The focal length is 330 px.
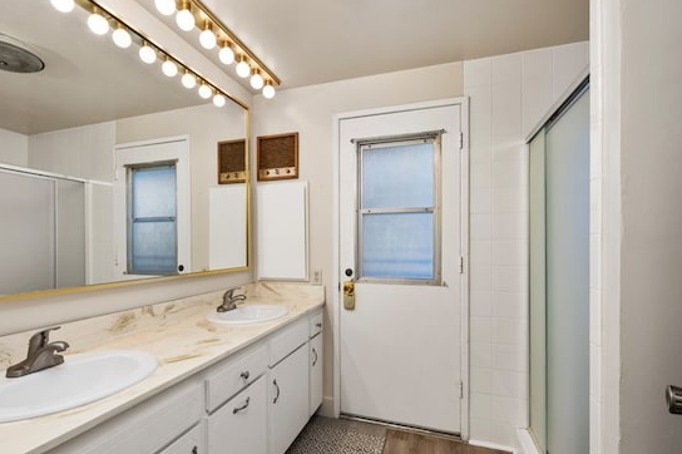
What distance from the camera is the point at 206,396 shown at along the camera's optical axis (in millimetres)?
1092

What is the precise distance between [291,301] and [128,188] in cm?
124

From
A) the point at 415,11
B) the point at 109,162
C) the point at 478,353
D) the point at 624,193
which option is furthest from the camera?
the point at 478,353

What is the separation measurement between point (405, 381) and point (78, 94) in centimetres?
227

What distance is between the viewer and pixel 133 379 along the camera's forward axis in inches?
35.0

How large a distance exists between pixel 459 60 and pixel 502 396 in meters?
2.01

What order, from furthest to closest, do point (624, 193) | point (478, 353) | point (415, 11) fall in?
point (478, 353) > point (415, 11) > point (624, 193)

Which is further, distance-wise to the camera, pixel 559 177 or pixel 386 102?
pixel 386 102

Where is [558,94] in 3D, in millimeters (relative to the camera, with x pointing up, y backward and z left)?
(731, -1967, -1201)

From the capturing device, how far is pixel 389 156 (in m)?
2.21

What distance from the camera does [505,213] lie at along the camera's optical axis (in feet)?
6.58

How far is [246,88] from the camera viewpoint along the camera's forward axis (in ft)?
7.73

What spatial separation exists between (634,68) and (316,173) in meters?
1.70

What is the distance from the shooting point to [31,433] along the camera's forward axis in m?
0.63

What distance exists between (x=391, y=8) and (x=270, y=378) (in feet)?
6.01

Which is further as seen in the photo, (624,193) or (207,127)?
(207,127)

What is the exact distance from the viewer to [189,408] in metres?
1.01

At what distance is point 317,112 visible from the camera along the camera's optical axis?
232cm

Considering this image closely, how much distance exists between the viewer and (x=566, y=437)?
1409 millimetres

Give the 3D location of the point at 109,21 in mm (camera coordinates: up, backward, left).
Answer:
(870, -1377, 988)

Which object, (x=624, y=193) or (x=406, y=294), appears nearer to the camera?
(x=624, y=193)

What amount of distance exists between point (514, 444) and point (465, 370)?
18.3 inches

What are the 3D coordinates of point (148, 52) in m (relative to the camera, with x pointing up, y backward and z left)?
(0.83, -1.54, 0.92)
